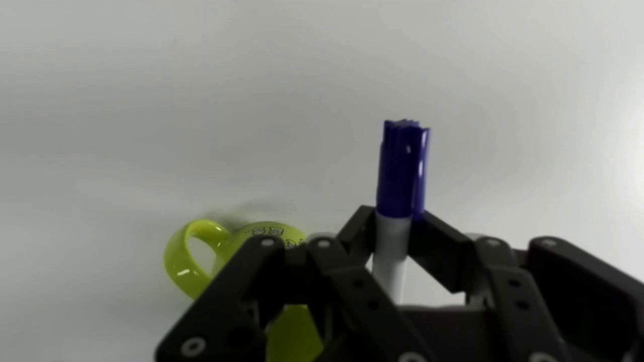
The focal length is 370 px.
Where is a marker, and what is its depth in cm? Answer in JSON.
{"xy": [401, 147], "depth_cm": 13.8}
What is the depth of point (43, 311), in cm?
29.1
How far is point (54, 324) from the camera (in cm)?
29.7
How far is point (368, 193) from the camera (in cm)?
29.1
